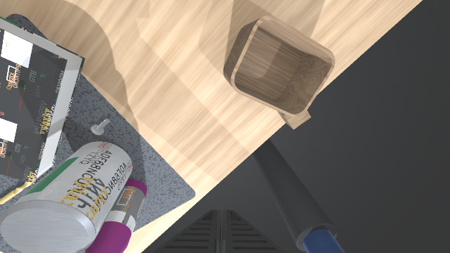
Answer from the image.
What left-right shift would put the TCP in line with the drill bit, in cm? left: 29.8 cm
Am I closer to the can or to the bolt? the can
Could you estimate how far the bottle is from the camera, in cm? about 21.3 cm
